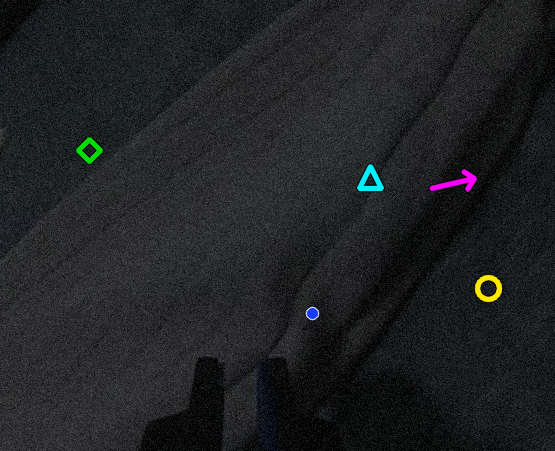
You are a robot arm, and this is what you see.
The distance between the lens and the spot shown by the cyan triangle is 6 inches.
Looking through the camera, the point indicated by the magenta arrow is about 6 inches away.
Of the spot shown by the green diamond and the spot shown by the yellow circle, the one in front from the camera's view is the spot shown by the yellow circle.
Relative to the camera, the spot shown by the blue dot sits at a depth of 6 inches.
